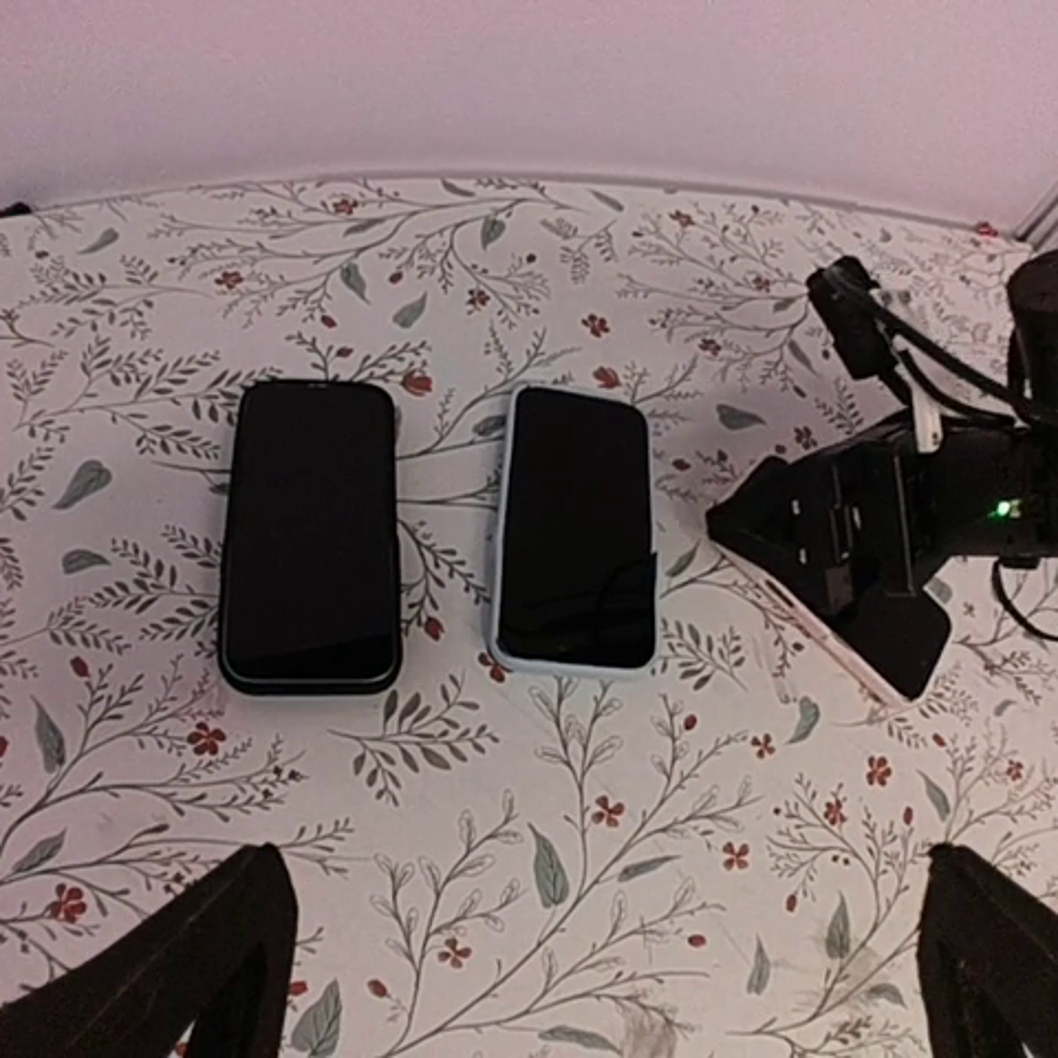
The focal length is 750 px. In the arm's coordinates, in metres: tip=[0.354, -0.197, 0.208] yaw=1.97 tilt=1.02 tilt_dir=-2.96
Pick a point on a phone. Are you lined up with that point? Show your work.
Phone: at (307, 616)
Going straight down, the gripper lands at: (434, 908)
Offset right in the image ~ -0.061 m
Offset up in the image ~ 0.109 m
Image right, in the arm's axes = (cos(yaw), sin(yaw)) = (cos(1.97), sin(1.97)) = (-0.389, 0.921)
Image up, in the arm's axes = (-sin(yaw), cos(yaw)) = (-0.921, -0.389)
Move = offset right * image right + offset up * image up = -0.061 * (-0.389, 0.921) + 0.109 * (-0.921, -0.389) = (-0.077, -0.099) m
New position = tip + move = (0.354, -0.197) + (-0.077, -0.099) = (0.277, -0.296) m
Distance to move = sqrt((-0.077)**2 + (-0.099)**2) = 0.125 m
Lined up (within 0.02 m)? 0.125 >= 0.02, so no
